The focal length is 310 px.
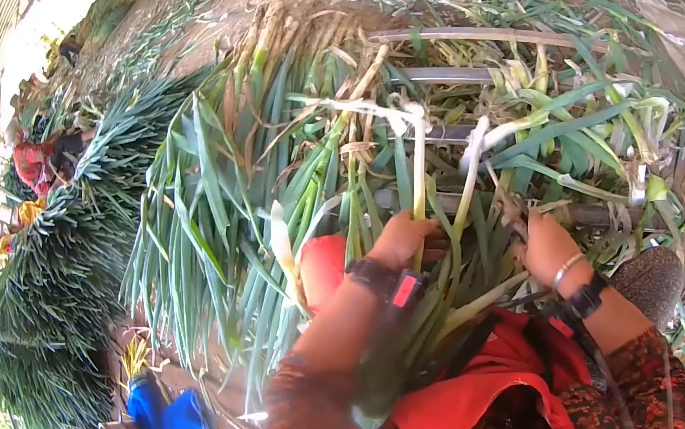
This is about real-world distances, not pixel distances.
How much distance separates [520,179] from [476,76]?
0.299 meters

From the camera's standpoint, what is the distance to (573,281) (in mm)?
294

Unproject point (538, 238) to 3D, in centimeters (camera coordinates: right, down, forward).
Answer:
(26.5, 3.5, 36.2)

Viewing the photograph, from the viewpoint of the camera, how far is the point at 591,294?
270 mm

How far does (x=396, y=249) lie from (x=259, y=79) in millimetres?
563

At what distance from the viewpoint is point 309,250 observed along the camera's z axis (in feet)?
1.674

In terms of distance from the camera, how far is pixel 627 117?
1.386 feet

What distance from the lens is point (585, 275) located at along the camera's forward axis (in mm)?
286

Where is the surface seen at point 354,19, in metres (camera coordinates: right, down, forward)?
(0.019, -0.625, 0.854)

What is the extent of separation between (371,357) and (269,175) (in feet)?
1.396

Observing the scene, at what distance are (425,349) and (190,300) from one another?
487 mm

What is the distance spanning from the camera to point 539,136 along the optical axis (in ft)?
1.609

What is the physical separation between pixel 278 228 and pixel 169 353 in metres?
1.007

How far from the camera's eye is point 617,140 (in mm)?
431

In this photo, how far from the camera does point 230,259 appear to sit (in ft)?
2.074

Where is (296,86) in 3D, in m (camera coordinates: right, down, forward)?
(-0.123, -0.320, 0.735)

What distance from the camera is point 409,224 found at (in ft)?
1.357

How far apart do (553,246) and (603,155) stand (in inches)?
11.60
